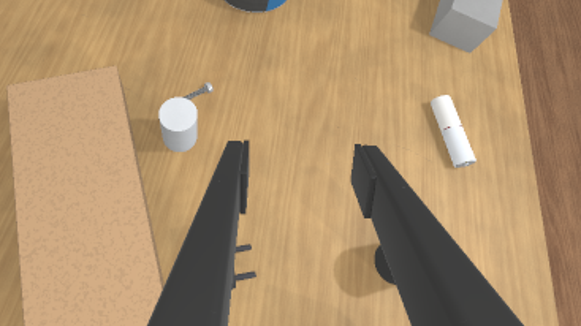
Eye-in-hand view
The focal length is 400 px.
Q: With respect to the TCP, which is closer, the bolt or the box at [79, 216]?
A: the box
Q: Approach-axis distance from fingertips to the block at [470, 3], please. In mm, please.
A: 308mm
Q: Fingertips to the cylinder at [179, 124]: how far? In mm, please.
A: 190mm
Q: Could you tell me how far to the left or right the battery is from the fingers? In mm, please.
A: right by 158mm
